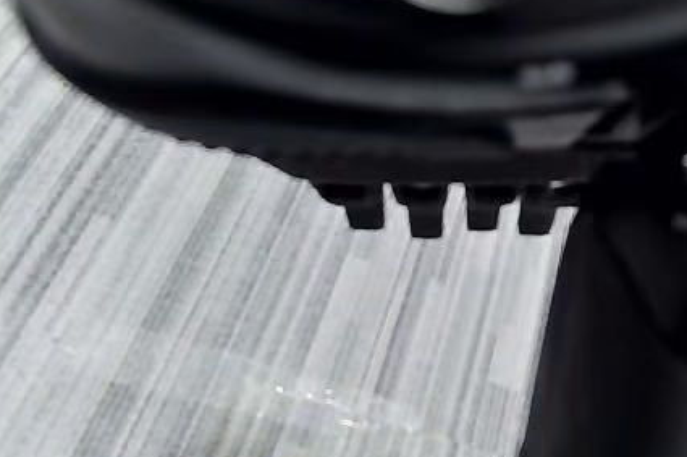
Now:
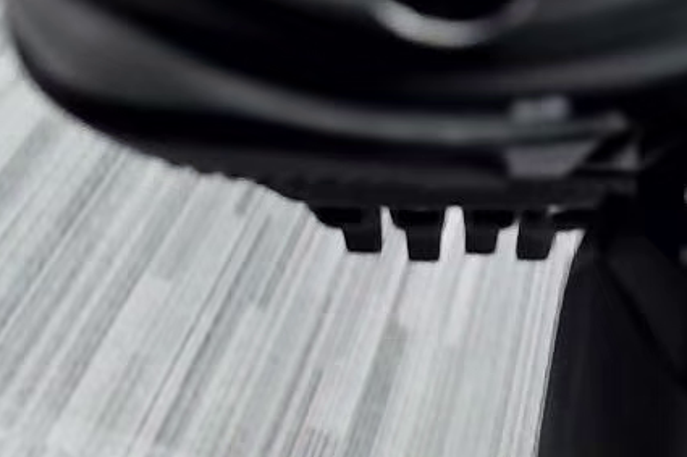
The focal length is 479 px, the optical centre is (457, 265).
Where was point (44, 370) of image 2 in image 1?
[280, 345]
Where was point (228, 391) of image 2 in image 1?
[426, 364]
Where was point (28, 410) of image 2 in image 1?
[271, 379]
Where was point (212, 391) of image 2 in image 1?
[413, 364]
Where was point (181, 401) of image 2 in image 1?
[390, 372]
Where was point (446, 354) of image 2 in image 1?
hidden
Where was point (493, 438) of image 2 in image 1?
hidden
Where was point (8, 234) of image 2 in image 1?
[240, 229]
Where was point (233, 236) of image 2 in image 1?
hidden
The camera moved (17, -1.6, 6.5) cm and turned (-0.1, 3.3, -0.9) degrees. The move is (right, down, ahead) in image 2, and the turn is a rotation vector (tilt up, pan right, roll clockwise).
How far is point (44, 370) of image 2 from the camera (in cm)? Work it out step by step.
In image 1: (280, 345)
Lens distortion: small
Corrected for the turn = (280, 345) rotated by (0.1, -3.3, 0.9) degrees = (247, 343)
Shift in x = 247 − 44 = 203 px
Pixels from centre = 247 − 457 = -210 px
Depth = (focal length × move right − pixels from centre × move ahead) / shift = (479 × 17 − (-210) × 6.5) / 203 = (8143 − (-1365)) / 203 = 9508 / 203 = 46.8 cm
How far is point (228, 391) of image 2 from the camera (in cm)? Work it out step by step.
In image 1: (426, 364)
Lens distortion: small
Corrected for the turn = (426, 364) rotated by (0.1, -3.3, 0.9) degrees = (397, 363)
Shift in x = 397 − 228 = 169 px
Pixels from centre = 397 − 457 = -60 px
Depth = (focal length × move right − pixels from centre × move ahead) / shift = (479 × 17 − (-60) × 6.5) / 169 = (8143 − (-390)) / 169 = 8533 / 169 = 50.5 cm
